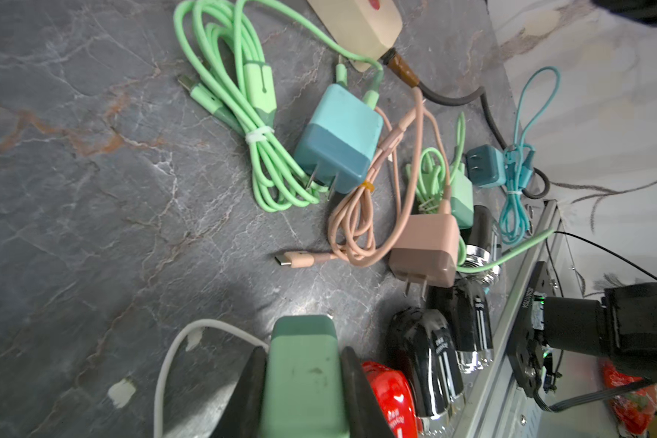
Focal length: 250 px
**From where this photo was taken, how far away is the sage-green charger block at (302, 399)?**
Depth: 74 mm.

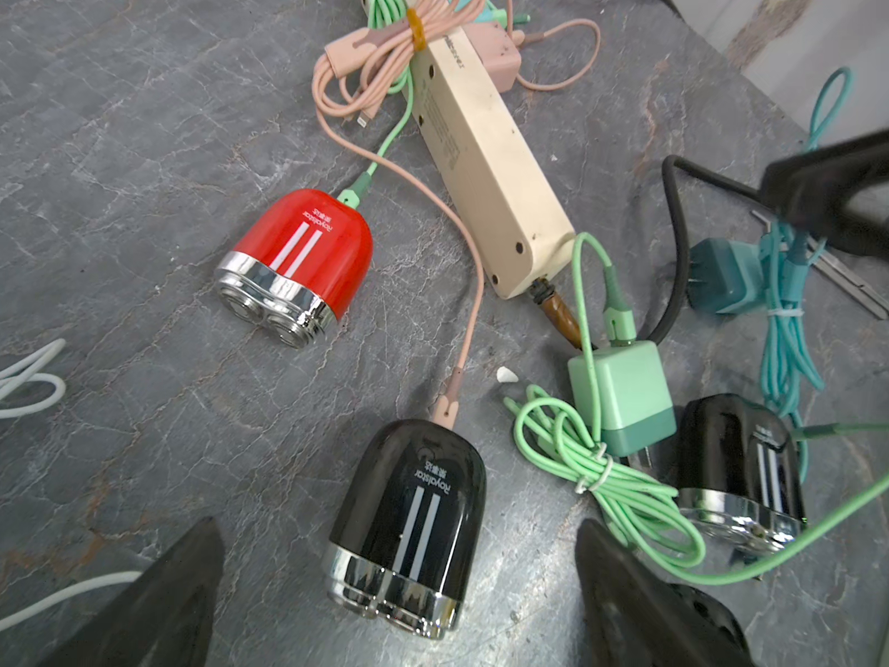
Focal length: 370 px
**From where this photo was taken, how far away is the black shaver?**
Depth: 137 mm.

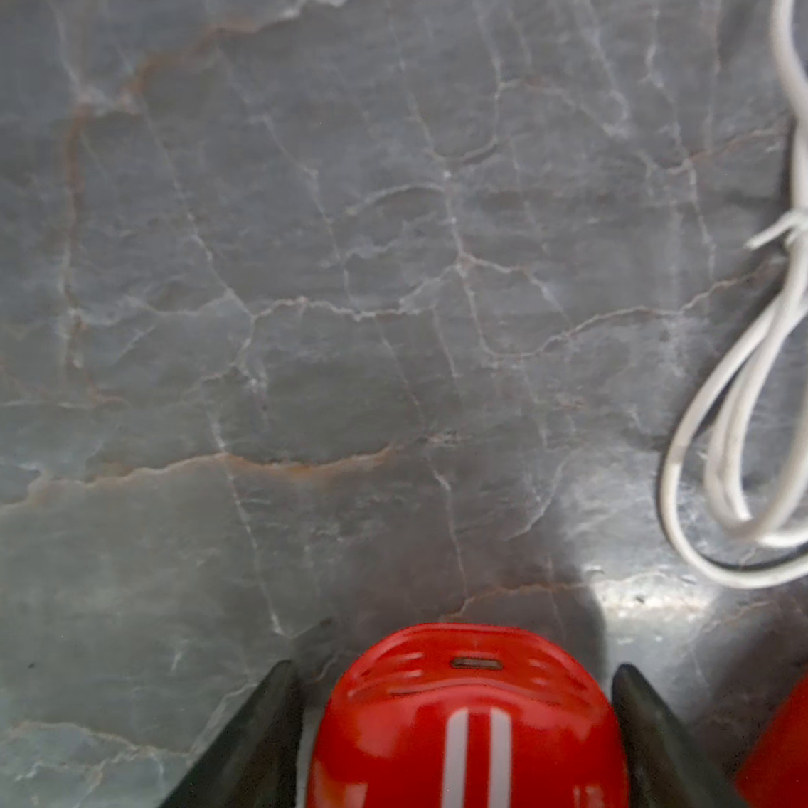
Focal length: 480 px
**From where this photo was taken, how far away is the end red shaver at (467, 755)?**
Depth: 70 mm.

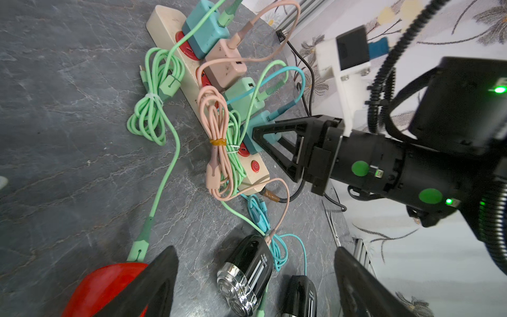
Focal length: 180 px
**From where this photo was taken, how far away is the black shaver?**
Depth: 183 mm.

